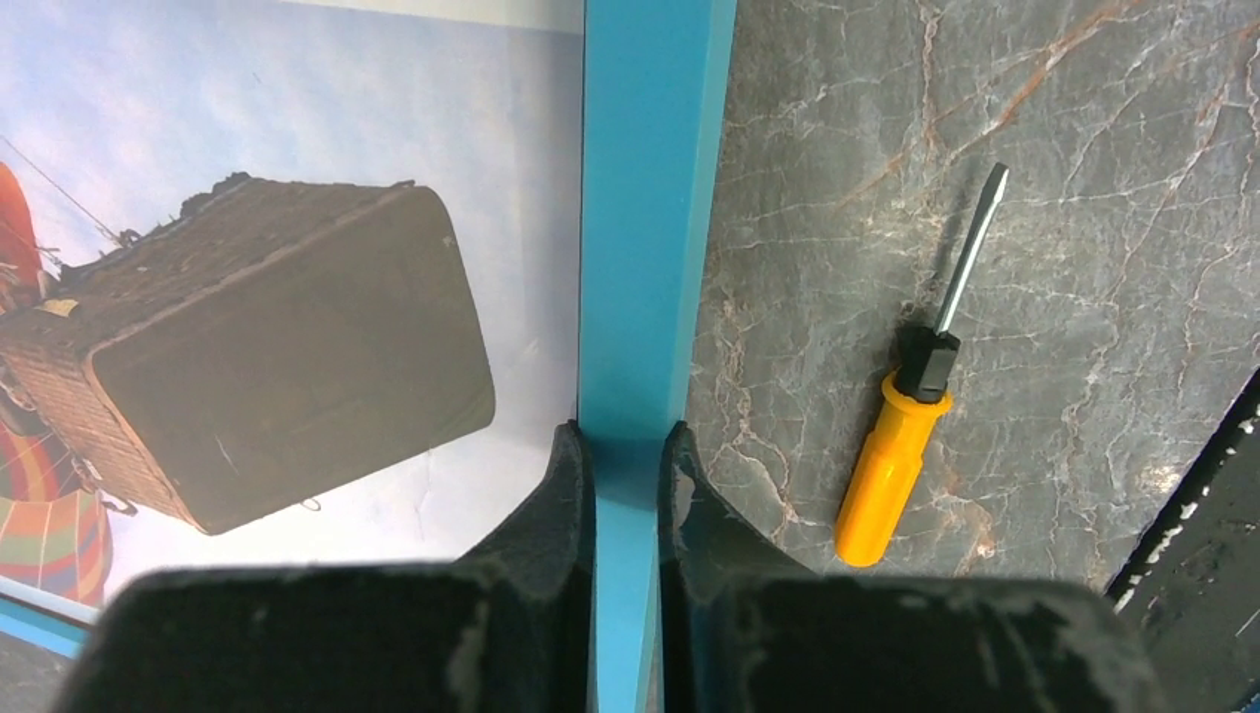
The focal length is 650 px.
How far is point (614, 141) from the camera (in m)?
0.101
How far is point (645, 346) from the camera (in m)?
0.121
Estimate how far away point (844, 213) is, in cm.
16.9
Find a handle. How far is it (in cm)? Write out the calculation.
Location: (890, 461)
Opposite edges: (858, 464), (912, 484)
Apparent size = sqrt((912 - 858)**2 + (484 - 464)**2) = 58 px
True size ~ 1.6 cm
Depth = focal length * true size / apparent size = 650 * 1.6 / 58 = 17.9 cm
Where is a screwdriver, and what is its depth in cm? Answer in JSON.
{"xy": [916, 397], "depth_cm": 17.5}
